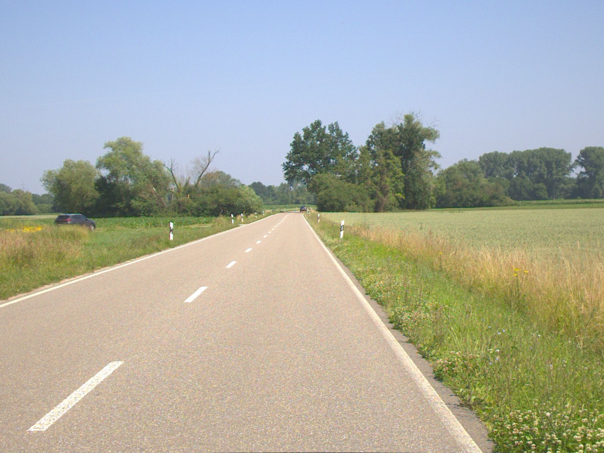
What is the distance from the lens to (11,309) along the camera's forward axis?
19.3 m

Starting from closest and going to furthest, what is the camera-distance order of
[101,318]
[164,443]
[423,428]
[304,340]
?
1. [164,443]
2. [423,428]
3. [304,340]
4. [101,318]

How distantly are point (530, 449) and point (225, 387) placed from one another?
12.9 ft

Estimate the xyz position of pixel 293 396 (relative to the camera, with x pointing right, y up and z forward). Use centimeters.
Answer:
(-6, -136, 1041)

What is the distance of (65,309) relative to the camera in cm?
1914

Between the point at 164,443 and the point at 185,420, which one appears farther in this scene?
the point at 185,420

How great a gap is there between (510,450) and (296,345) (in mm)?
6588

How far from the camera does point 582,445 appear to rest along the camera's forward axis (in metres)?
6.99

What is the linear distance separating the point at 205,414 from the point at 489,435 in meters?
2.15

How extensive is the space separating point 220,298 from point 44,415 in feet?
38.3

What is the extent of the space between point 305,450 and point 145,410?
2.00 m

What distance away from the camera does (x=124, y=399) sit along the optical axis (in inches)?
407

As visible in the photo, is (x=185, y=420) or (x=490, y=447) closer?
(x=490, y=447)

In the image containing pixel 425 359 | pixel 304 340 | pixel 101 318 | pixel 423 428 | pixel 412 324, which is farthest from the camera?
pixel 101 318

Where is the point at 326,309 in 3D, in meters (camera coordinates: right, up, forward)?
(0.36, -1.22, 19.07)

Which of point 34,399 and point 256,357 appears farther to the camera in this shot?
point 256,357

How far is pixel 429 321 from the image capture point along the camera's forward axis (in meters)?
14.8

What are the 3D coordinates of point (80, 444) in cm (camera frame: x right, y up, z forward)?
(-141, -138, 826)

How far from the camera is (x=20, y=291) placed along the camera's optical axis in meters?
22.4

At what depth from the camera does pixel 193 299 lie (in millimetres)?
21093

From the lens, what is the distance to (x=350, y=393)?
10644mm

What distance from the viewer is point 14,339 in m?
14.8

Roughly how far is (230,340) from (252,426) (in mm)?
5818
